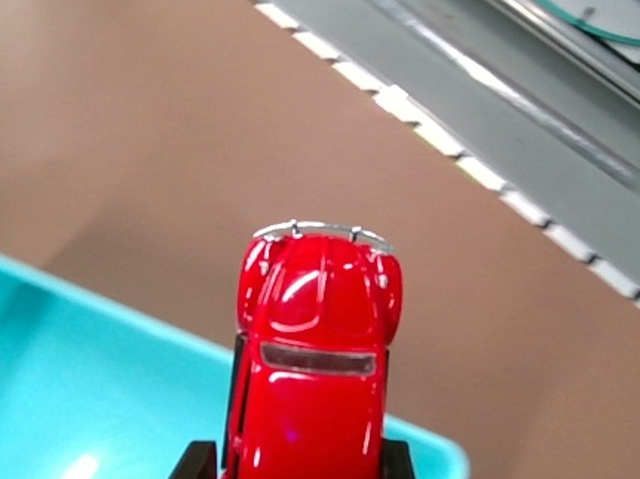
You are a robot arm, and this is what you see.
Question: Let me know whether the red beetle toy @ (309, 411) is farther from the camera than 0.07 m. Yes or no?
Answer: Yes.

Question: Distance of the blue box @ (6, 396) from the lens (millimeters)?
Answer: About 388 mm.

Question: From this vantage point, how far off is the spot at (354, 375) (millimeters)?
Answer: I'd estimate 136 mm.

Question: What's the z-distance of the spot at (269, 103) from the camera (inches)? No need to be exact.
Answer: The depth is 17 in.

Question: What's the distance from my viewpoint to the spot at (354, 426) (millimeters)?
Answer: The depth is 134 mm.

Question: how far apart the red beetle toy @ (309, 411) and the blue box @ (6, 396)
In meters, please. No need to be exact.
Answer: 0.34 m

